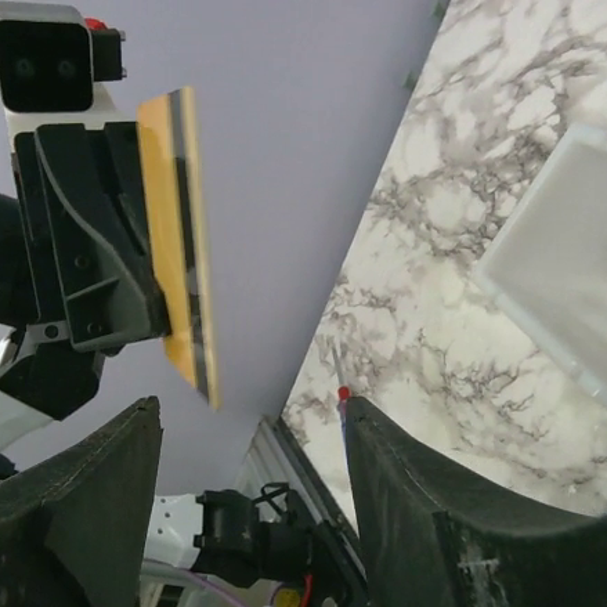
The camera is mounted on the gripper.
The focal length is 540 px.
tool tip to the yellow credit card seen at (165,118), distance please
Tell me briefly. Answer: That's about 8.2 cm.
